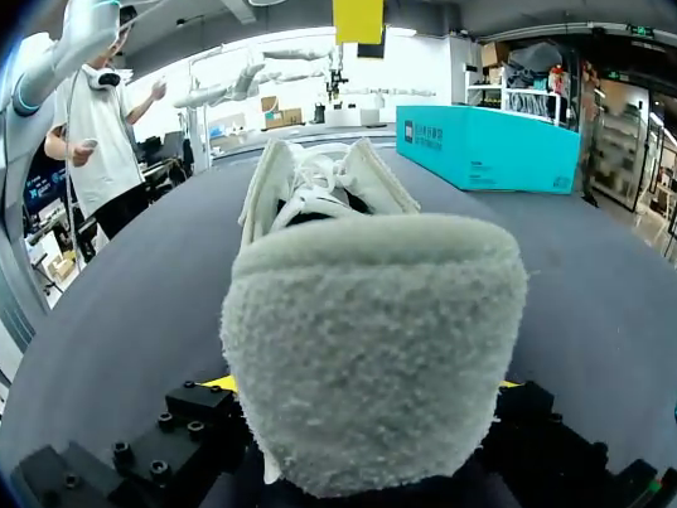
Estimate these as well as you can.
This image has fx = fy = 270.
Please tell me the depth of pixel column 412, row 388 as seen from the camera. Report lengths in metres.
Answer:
Approximately 0.045 m.
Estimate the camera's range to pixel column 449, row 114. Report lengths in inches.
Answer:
Approximately 14.8 in.
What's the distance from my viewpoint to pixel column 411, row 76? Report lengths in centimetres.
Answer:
Approximately 343.4 cm.
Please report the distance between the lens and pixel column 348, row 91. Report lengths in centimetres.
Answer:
Approximately 341.6 cm.
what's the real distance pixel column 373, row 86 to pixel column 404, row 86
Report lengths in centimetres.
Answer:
Approximately 49.4 cm.
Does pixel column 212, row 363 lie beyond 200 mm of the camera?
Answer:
No.
